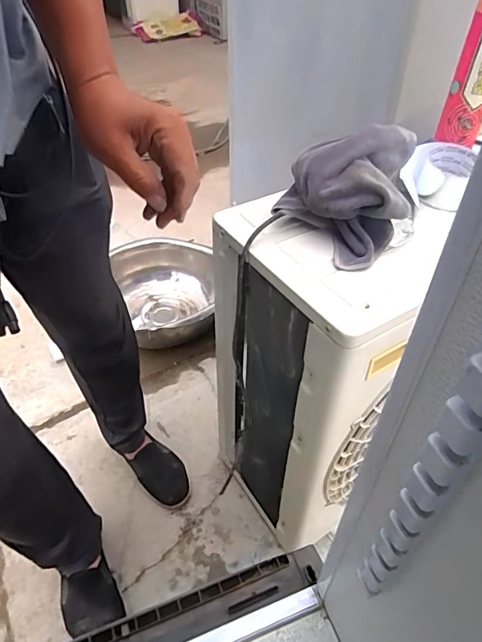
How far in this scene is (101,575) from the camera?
0.922 m

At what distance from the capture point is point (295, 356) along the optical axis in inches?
23.63

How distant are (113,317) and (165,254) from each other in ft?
2.343

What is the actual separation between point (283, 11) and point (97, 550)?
1.239 meters

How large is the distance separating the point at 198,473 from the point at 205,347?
1.365 ft

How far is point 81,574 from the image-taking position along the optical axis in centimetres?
91.9

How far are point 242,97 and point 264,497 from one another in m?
1.013

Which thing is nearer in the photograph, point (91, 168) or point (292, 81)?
point (91, 168)

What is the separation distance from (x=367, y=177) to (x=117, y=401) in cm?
68.8

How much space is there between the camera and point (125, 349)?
2.905ft

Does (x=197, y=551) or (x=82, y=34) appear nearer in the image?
(x=82, y=34)

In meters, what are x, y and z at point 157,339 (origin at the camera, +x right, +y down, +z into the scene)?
(-0.236, 0.050, 1.288)

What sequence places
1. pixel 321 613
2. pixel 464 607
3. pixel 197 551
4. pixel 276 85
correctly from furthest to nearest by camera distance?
pixel 276 85 > pixel 197 551 > pixel 321 613 > pixel 464 607

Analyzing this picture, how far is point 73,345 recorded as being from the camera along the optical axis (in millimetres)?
830

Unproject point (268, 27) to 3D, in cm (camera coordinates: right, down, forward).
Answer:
(6.5, -69.8, 105.6)

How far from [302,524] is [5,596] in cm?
63.1

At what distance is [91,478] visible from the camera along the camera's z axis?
1126 mm

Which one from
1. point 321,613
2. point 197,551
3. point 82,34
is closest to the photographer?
point 82,34

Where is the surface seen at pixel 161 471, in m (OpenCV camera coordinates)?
(-0.182, 0.345, 1.053)

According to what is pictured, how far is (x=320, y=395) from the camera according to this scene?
587mm

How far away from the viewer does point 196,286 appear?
158.7cm

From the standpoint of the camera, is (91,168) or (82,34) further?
(91,168)

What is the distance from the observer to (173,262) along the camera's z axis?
148.4 cm
